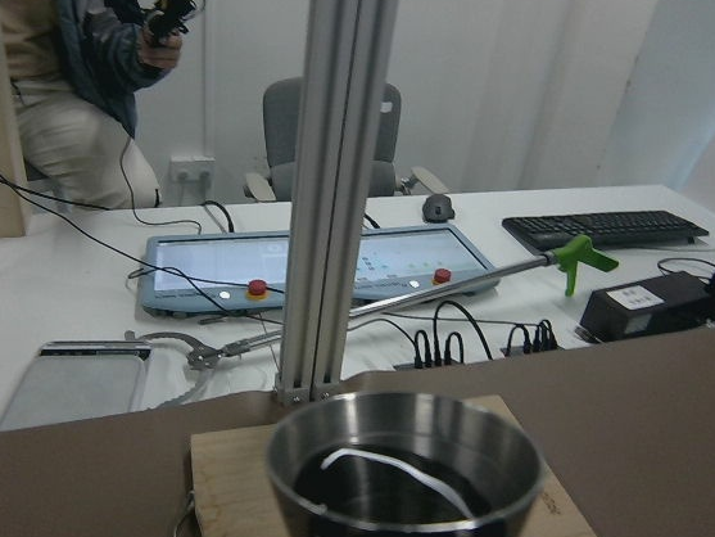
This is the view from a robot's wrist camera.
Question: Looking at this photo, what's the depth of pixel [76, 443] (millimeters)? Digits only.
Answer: 555

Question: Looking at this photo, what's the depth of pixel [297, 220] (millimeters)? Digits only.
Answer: 517

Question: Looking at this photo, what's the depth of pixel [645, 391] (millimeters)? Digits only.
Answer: 716

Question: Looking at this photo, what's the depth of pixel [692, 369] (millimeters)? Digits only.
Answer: 765

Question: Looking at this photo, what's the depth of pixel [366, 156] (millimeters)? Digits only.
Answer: 504

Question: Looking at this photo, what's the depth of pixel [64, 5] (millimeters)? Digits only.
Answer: 1288

